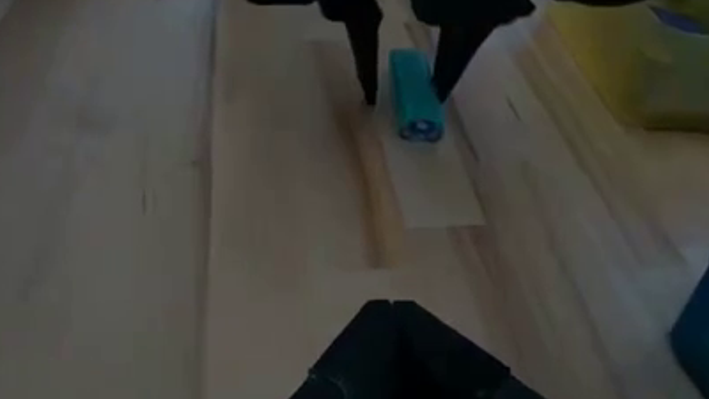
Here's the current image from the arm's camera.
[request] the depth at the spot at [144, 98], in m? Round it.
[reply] 0.33 meters
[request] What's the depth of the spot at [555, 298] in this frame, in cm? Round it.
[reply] 26 centimeters
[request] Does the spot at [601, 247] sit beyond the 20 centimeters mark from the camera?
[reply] yep
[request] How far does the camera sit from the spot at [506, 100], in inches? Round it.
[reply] 15 inches
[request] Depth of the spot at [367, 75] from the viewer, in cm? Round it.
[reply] 33 centimeters
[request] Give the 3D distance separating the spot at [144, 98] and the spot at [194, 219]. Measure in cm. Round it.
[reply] 10 centimeters
